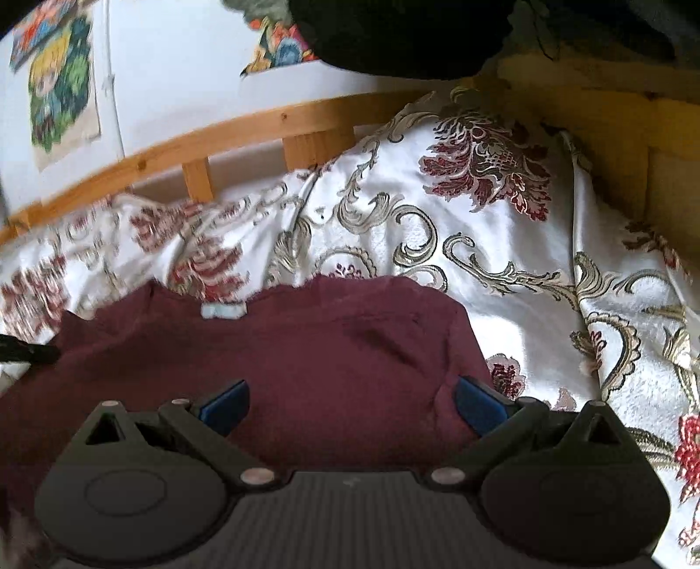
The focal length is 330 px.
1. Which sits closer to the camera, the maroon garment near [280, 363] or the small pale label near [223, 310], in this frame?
The maroon garment.
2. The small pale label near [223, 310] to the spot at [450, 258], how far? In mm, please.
About 205mm.
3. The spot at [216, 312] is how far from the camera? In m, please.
About 0.287m.
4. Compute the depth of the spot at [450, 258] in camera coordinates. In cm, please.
About 23.8cm.
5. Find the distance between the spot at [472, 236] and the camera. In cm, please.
About 25.0cm.
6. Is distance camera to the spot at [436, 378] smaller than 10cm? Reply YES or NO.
NO.
